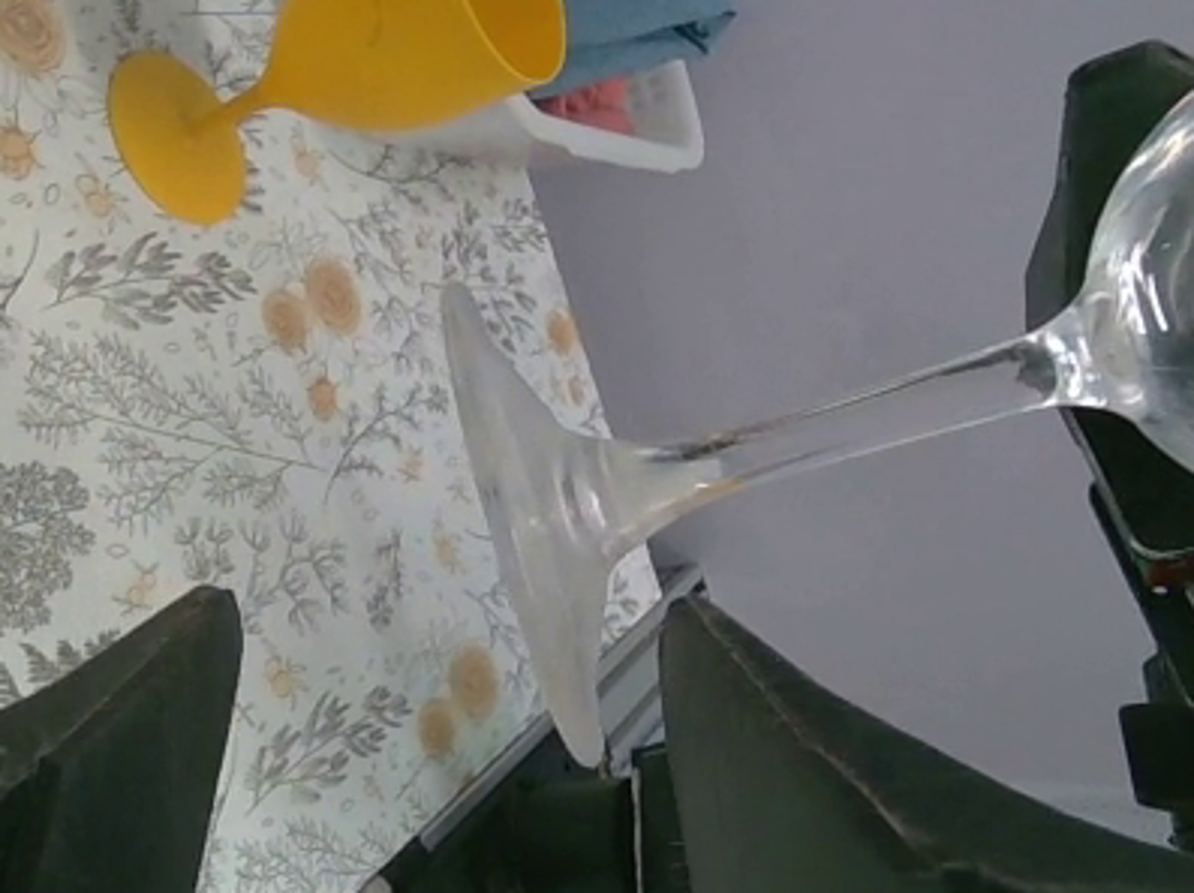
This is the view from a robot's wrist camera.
> Suppose the image is rotated 180 degrees. Which of the yellow disc seen at (187, 157) or the yellow goblet seen at (419, 19) would end up nearer the bottom edge?
Options: the yellow goblet | the yellow disc
the yellow goblet
> The arm sets a ruler down so it separates the yellow goblet seen at (419, 19) from the yellow disc seen at (187, 157). Which side of the ruler is the yellow disc seen at (187, 157) on in the image, right or left?
Options: left | right
left
> An arrow drawn on the photo from the yellow goblet seen at (419, 19) to the yellow disc seen at (187, 157) points which way horizontally, left or right?
Options: right | left
left
